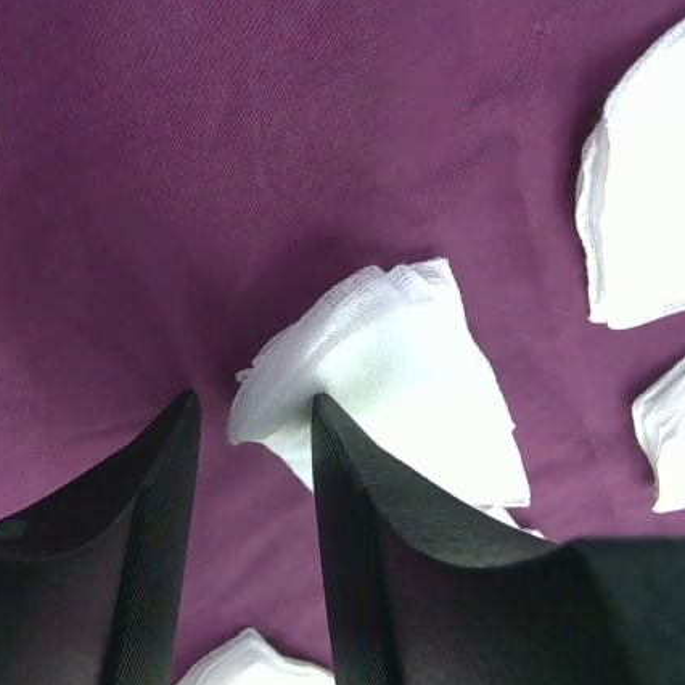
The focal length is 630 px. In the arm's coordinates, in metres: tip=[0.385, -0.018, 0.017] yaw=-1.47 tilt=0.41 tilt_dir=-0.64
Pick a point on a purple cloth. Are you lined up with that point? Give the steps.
Purple cloth: pixel (49, 168)
Spot straight below the gripper: (253, 407)
Offset right in the image ≈ -0.037 m
Offset up in the image ≈ 0.061 m
Image right, in the arm's axes = (cos(yaw), sin(yaw)) = (cos(-1.47), sin(-1.47)) = (0.101, -0.995)
Image up, in the arm's axes = (-sin(yaw), cos(yaw)) = (0.995, 0.101)
Move = offset right · image right + offset up · image up = -0.037 · (0.101, -0.995) + 0.061 · (0.995, 0.101) = (0.057, 0.043) m
New position = tip + move = (0.385, -0.018) + (0.057, 0.043) = (0.442, 0.025) m
Length of the move = √(0.057² + 0.043²) = 0.071 m
Lined up (within 0.02 m)? 0.071 ≥ 0.02, so no
